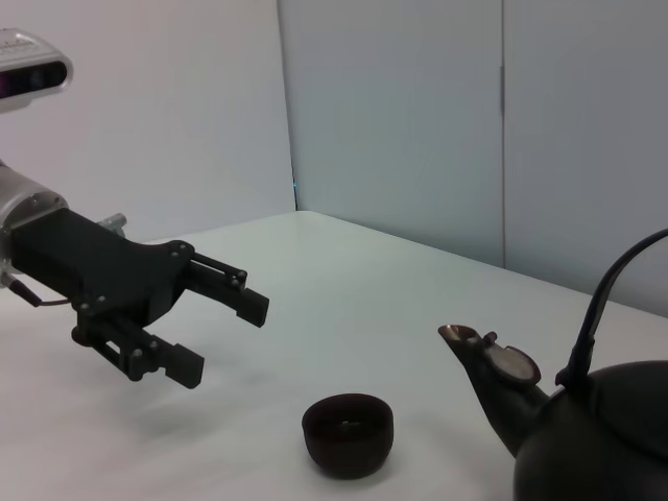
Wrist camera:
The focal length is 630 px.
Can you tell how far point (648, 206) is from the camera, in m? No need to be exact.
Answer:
0.53
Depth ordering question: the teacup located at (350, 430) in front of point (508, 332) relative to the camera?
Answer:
yes
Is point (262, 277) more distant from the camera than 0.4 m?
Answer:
yes
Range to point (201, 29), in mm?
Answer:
821
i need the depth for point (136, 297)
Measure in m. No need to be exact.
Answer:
0.36
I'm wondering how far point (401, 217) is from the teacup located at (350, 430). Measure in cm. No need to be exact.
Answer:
45
